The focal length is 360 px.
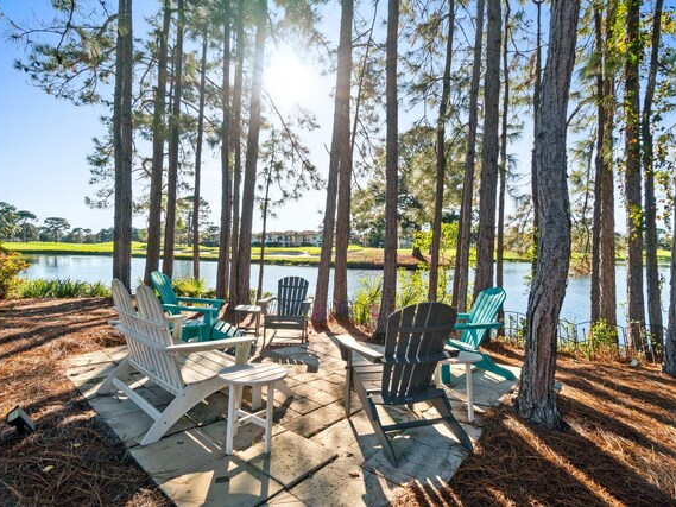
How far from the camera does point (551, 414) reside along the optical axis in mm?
2438

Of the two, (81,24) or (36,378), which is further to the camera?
(81,24)

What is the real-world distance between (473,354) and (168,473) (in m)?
2.00

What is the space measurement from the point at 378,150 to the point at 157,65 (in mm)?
5334

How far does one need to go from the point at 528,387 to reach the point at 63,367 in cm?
382

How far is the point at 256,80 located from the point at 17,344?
5.10m

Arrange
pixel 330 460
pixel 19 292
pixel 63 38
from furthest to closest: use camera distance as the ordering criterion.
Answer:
pixel 19 292 → pixel 63 38 → pixel 330 460

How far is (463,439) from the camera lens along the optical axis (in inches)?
83.1

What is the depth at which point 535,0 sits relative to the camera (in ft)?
23.6

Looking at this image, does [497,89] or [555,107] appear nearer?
[555,107]

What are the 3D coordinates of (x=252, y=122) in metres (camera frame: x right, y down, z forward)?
(-1.49, -2.26, 6.14)

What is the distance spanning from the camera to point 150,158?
9.84m

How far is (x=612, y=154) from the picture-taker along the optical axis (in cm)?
591

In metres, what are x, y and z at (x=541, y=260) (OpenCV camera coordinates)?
(1.39, 0.05, 2.49)

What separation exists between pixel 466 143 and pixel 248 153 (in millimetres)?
4438

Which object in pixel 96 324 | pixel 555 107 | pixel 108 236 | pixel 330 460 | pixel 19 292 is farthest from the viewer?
pixel 108 236

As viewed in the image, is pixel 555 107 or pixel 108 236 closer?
pixel 555 107

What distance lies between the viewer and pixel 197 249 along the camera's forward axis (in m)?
10.2

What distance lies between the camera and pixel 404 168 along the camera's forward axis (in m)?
8.61

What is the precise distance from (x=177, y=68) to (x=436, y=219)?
6479 mm

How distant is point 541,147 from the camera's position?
2.52 meters

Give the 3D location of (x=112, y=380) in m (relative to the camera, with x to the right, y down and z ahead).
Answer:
(-1.69, 0.95, 2.63)

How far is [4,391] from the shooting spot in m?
2.55
